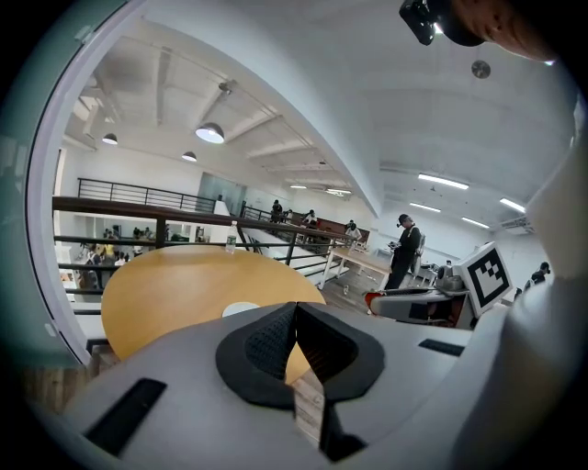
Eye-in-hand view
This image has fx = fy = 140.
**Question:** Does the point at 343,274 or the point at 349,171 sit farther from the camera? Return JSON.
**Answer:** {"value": "point at 343,274"}

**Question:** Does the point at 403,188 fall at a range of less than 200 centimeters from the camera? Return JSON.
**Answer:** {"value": false}

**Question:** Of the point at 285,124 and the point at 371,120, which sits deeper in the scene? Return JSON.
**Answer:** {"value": "point at 285,124"}

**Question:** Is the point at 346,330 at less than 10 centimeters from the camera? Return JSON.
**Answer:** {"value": true}

